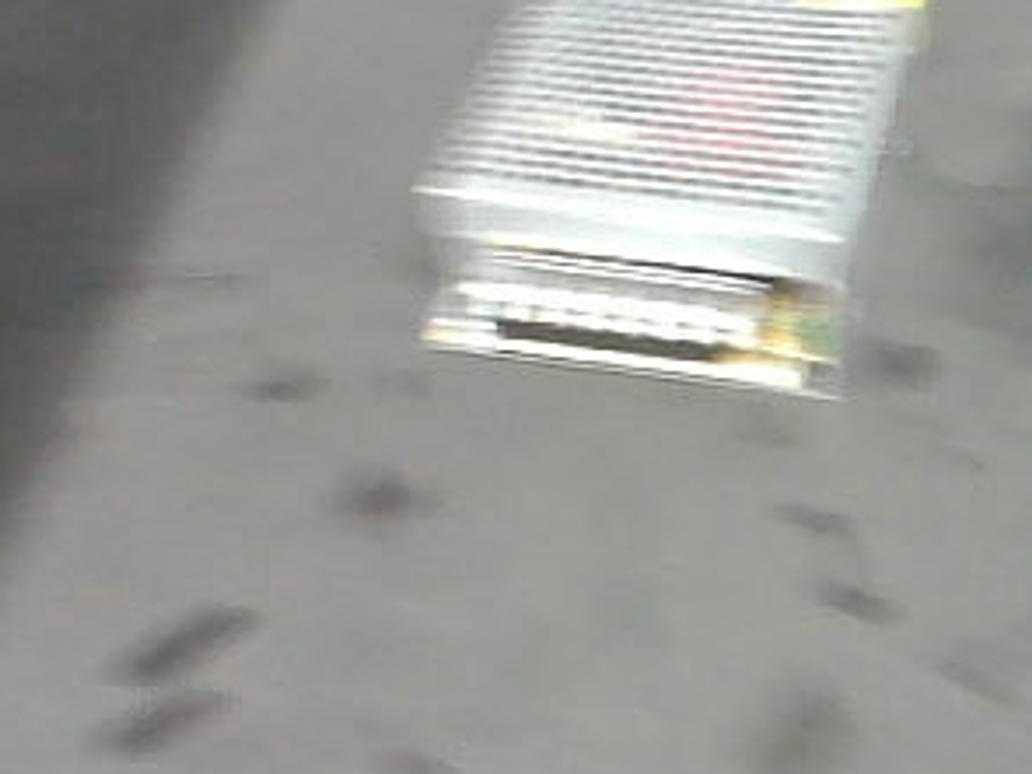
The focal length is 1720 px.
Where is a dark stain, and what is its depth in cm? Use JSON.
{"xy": [204, 628], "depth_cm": 39.1}
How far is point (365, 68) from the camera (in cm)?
53.4
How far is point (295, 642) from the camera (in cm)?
38.6
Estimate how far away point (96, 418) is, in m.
0.439
